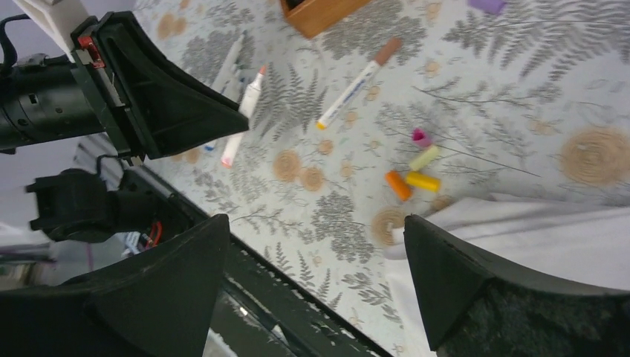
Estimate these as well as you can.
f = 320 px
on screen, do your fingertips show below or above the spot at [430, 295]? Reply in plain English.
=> The fingertips appear above the spot at [430, 295] in the camera image.
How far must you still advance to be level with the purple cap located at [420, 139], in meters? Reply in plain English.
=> The remaining forward travel before the fingers are even with the purple cap located at [420, 139] is 0.13 m.
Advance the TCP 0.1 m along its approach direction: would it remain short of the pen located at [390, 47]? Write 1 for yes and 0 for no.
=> 1
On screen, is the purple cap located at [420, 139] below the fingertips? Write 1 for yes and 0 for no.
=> 0.
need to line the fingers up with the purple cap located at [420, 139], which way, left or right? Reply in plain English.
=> To grasp the purple cap located at [420, 139], the jaws have to slide right.
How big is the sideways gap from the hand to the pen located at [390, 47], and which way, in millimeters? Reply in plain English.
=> Measured left/right from the fingertips, the pen located at [390, 47] sits 73 mm right.
